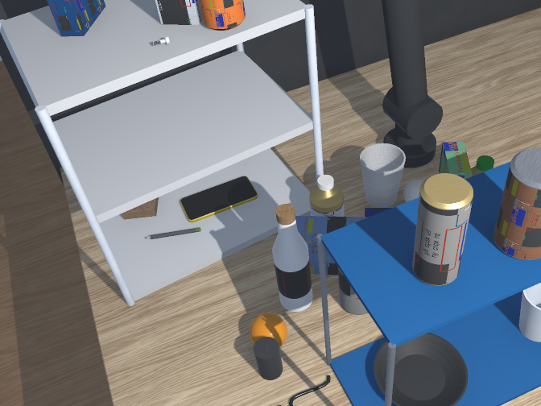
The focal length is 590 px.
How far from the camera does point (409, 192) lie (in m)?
1.18

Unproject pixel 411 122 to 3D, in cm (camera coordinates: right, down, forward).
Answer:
(28.5, -16.3, 120.3)

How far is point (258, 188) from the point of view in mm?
1278

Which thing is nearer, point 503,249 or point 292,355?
point 503,249

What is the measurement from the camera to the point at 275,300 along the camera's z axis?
42.81 inches

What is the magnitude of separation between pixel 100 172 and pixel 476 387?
2.328 ft

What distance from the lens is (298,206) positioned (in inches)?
48.30

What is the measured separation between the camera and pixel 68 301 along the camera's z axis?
7.178 ft

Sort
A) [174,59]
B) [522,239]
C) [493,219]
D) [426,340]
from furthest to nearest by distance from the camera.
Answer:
1. [426,340]
2. [174,59]
3. [493,219]
4. [522,239]

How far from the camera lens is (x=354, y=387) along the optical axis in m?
0.95

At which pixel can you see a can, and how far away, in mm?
(441,227), 617 mm

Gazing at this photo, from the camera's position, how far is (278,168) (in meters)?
1.31

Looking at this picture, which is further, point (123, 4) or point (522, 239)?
point (123, 4)

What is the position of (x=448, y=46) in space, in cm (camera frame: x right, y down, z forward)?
(47.9, -42.3, 161.4)

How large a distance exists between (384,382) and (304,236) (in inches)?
11.10

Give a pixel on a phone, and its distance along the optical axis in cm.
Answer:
(218,199), 125.5 cm

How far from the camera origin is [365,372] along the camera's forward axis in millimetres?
962

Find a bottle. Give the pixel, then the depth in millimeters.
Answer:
(291,262), 967 millimeters

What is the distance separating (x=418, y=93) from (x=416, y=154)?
5.77 inches

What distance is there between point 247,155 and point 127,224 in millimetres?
355
